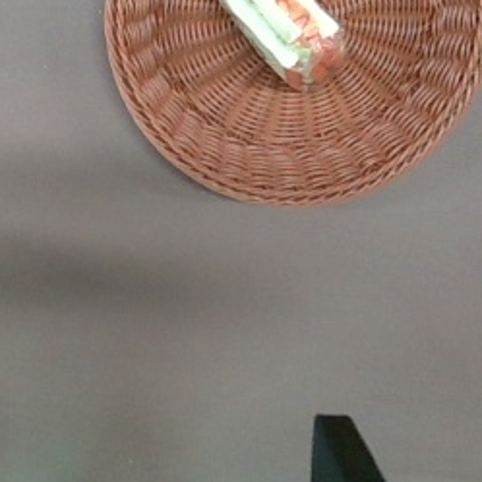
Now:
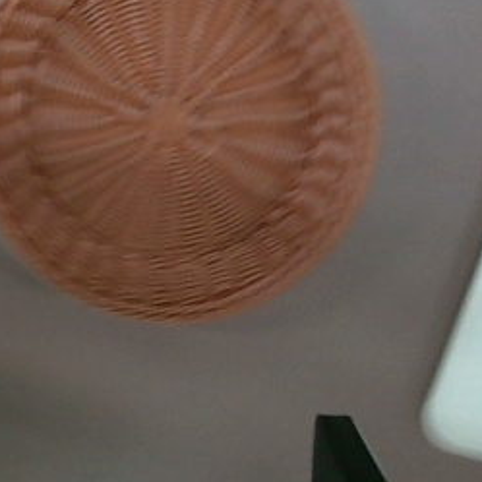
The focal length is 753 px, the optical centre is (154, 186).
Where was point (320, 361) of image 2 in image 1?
[462, 220]
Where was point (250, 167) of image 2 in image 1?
[376, 47]
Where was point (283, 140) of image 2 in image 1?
[404, 15]
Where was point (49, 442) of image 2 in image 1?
[219, 342]
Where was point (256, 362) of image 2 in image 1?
[402, 233]
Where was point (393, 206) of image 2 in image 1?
out of view
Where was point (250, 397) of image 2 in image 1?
[401, 266]
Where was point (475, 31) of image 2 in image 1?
out of view
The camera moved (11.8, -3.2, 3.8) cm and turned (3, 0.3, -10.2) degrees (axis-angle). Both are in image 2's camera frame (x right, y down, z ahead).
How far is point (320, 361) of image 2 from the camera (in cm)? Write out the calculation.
Same point in image 1: (462, 220)
Lens distortion: small
Corrected for the turn = (462, 220) rotated by (-3, -0.3, 10.2) degrees = (445, 313)
Shift in x = 445 - 320 = 125 px
Pixels from centre = 445 - 154 = 291 px
Depth = (focal length · move right - pixels from centre · move ahead) / shift = (753 · 11.8 - 291 · 3.8) / 125 = (8885.4 - 1105.8) / 125 = 7779.6 / 125 = 62.2 cm
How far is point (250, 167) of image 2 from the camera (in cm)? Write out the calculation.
Same point in image 1: (376, 47)
Lens distortion: small
Corrected for the turn = (376, 47) rotated by (-3, -0.3, 10.2) degrees = (388, 128)
Shift in x = 388 - 250 = 138 px
Pixels from centre = 388 - 154 = 234 px
Depth = (focal length · move right - pixels from centre · move ahead) / shift = (753 · 11.8 - 234 · 3.8) / 138 = (8885.4 - 889.2) / 138 = 7996.2 / 138 = 57.9 cm
